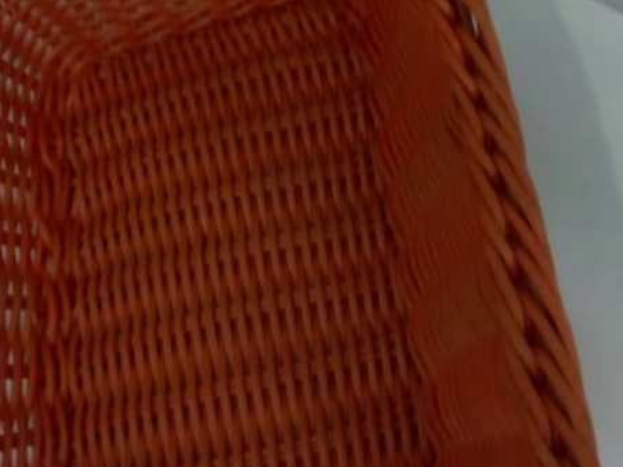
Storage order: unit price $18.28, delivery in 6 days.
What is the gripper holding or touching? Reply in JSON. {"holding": null, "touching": null}
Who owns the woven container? I can't tell who owns it from the photo.
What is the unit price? The unit price is $18.28.
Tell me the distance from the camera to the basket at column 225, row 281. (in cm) I'd say 34.7 centimeters.
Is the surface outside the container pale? Yes, it's pale.
